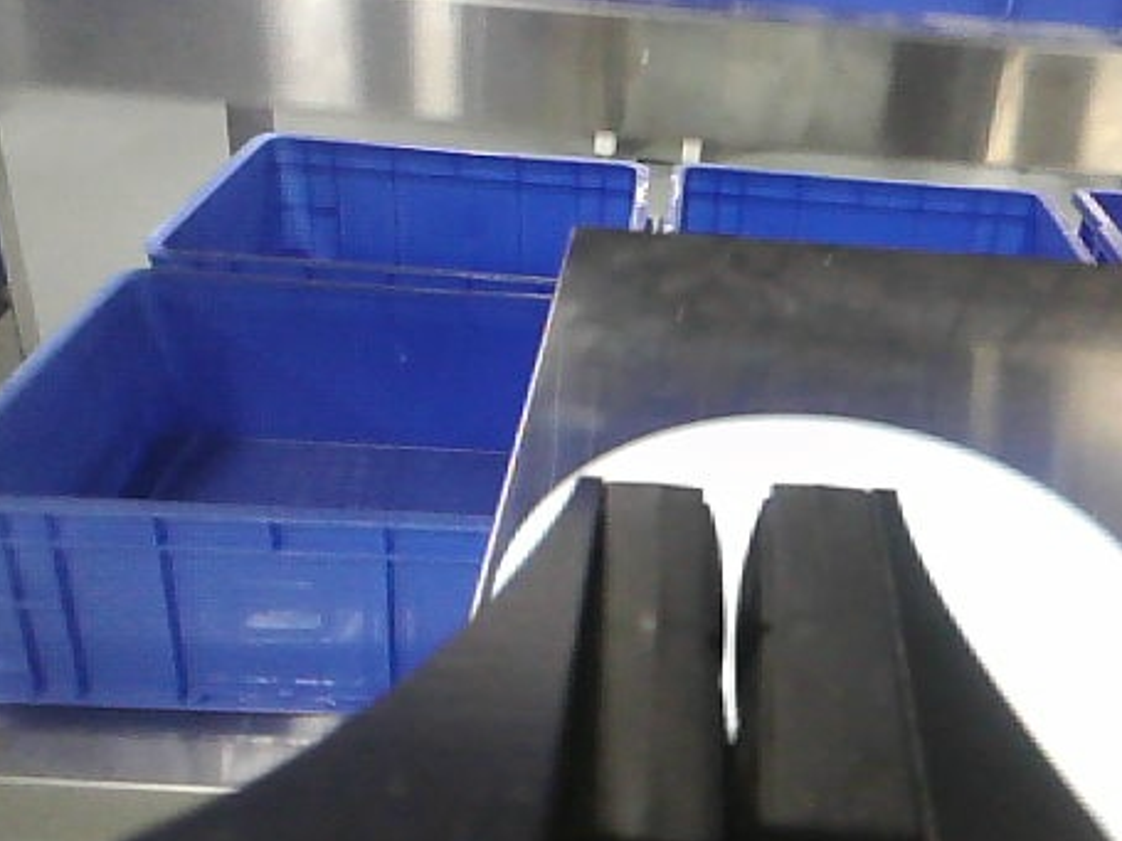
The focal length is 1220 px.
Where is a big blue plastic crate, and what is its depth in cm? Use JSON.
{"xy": [738, 203], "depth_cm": 135.6}
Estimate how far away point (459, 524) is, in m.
0.762
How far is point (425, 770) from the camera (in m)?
0.070
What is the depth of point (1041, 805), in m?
0.074
